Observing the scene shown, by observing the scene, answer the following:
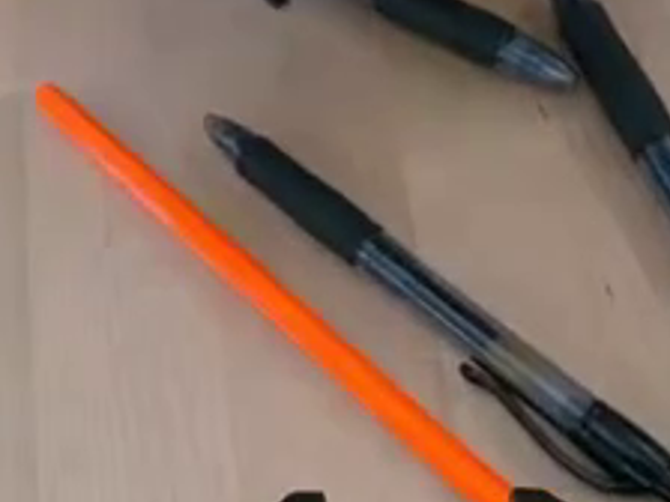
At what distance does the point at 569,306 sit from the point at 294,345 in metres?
0.060

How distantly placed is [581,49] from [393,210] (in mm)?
56

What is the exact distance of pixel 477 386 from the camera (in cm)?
20.2

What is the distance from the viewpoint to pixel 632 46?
0.230 m

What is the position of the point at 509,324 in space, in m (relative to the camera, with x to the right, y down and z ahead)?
(0.037, 0.016, 0.206)

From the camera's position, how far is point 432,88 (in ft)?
0.779

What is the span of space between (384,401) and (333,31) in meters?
0.101

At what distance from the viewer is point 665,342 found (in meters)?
0.197

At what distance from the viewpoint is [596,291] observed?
0.673 ft

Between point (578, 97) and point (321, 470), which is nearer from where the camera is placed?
point (321, 470)

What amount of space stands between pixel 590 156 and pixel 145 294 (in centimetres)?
10.7

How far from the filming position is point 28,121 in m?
0.261

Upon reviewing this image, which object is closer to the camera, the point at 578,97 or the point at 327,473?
the point at 327,473

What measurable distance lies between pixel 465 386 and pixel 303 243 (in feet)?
0.170

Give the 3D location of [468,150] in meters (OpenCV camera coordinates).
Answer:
(0.031, -0.022, 0.228)

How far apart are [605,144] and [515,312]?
0.045 m

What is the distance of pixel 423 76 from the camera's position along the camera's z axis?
0.239m

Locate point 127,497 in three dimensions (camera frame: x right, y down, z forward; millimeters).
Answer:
(-46, 54, 207)

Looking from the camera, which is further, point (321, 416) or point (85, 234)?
point (85, 234)

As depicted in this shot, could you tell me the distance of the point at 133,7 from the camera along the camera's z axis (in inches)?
10.63

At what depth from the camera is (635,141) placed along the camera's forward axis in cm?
21.3
